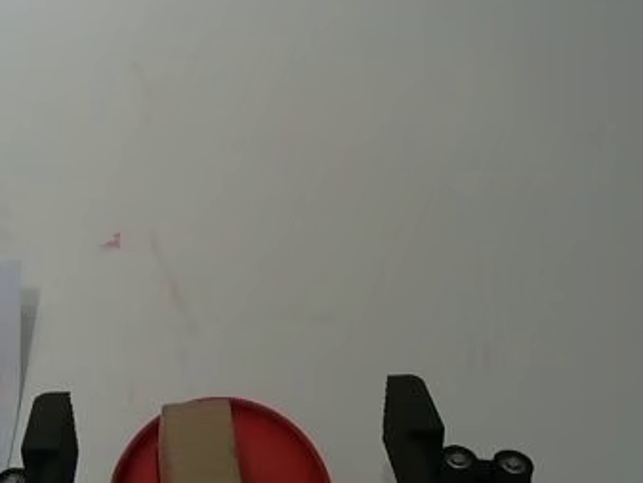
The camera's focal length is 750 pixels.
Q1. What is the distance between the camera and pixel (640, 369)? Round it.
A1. Maybe 27 cm.

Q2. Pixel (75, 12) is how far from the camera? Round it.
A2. 33 cm or so.

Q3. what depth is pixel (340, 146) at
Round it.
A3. 31 cm.

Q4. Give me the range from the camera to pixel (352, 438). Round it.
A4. 24 cm from the camera.

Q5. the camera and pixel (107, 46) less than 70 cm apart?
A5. Yes

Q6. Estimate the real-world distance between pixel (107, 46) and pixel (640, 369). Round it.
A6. Close to 24 cm.

